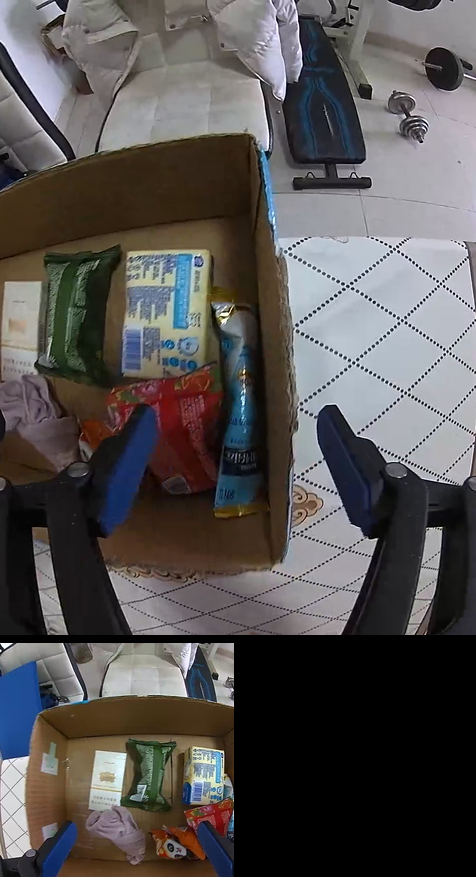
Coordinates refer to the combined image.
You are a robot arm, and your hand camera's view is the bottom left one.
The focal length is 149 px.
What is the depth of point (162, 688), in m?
0.612
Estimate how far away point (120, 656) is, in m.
0.642
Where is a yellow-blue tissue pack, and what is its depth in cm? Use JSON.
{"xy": [203, 773], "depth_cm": 20.8}
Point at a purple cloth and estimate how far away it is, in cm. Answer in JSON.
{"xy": [118, 829], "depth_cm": 19.4}
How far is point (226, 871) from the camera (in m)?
0.062
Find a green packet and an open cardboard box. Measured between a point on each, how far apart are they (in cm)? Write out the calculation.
Green packet: pixel (150, 773), depth ≈ 21.3 cm
Open cardboard box: pixel (147, 717), depth ≈ 20.9 cm
Difference in the image plane ≈ 8.3 cm
Depth difference = 21.3 − 20.9 = 0.4 cm
Distance = √(difference in the image plane² + depth difference²) = √(8.3² + 0.4²) = 8.3 cm
